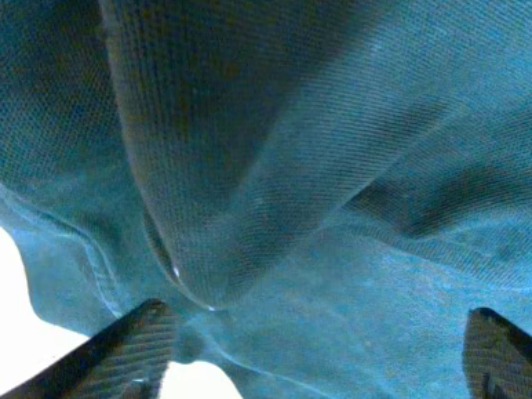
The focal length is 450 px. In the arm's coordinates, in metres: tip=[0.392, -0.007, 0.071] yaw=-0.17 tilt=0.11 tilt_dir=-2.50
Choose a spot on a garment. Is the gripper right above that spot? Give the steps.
Garment: at (345, 129)
Where the gripper would land: (335, 154)
Offset right in the image ≈ 0.003 m
Offset up in the image ≈ 0.022 m
Image right, in the arm's axes = (cos(yaw), sin(yaw)) = (cos(-0.17), sin(-0.17)) = (0.986, -0.169)
Image up, in the arm's axes = (-sin(yaw), cos(yaw)) = (0.169, 0.986)
Move = offset right × image right + offset up × image up = 0.003 × (0.986, -0.169) + 0.022 × (0.169, 0.986) = (0.007, 0.021) m
Goal = tip + move = (0.392, -0.007) + (0.007, 0.021) = (0.399, 0.014) m
Length of the move = √(0.007² + 0.021²) = 0.022 m
Lined up (within 0.02 m)? 0.022 ≥ 0.02, so no
